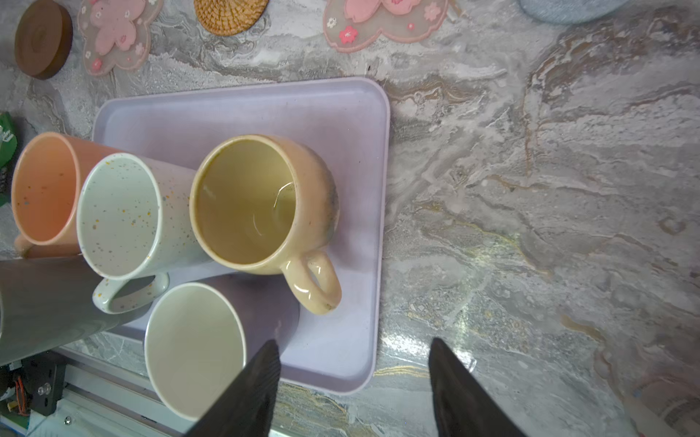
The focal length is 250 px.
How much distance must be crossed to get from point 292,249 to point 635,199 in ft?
0.830

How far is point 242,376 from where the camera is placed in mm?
75

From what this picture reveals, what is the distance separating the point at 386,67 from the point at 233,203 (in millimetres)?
182

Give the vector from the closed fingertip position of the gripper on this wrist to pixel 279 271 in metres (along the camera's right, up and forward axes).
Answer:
(-0.050, 0.013, 0.077)

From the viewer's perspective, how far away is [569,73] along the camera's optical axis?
0.196m

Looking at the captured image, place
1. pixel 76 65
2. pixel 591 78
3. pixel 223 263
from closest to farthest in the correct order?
1. pixel 223 263
2. pixel 591 78
3. pixel 76 65

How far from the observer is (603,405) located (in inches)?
7.13

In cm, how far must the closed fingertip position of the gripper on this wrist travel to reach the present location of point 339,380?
16.2

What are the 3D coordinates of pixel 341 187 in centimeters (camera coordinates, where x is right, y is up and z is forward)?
(-0.8, 2.4, 23.8)

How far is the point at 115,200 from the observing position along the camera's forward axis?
0.214 meters

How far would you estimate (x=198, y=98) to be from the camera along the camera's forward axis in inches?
11.16

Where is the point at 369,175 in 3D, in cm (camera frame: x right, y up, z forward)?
(1.8, 3.4, 23.1)

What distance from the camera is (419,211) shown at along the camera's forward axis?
0.221 meters

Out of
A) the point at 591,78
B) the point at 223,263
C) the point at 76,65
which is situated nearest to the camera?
the point at 223,263

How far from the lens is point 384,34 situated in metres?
0.237

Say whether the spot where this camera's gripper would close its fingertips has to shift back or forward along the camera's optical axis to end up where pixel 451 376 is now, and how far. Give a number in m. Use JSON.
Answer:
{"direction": "back", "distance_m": 0.018}

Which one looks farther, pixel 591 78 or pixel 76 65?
pixel 76 65

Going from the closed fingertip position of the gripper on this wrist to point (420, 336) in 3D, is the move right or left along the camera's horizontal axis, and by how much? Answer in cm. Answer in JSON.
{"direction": "right", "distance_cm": 6.1}

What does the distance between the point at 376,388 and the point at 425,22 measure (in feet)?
1.042

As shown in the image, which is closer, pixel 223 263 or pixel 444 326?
pixel 223 263

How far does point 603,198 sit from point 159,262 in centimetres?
33.8

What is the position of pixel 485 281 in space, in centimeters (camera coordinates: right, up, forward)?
(11.3, -5.2, 20.5)

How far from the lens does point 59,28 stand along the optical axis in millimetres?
348

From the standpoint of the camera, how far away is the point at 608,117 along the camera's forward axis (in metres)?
0.189

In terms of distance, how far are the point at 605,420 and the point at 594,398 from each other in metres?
0.015

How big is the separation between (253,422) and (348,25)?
0.964ft

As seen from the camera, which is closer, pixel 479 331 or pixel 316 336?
pixel 479 331
